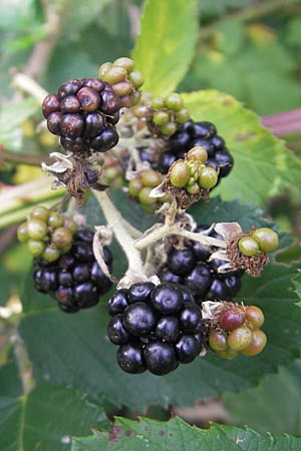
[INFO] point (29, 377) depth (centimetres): 23.6
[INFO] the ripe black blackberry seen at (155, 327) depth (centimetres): 16.5
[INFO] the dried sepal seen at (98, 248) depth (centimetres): 18.5
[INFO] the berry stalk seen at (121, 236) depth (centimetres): 18.6
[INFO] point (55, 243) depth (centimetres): 18.9
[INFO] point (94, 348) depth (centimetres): 22.2
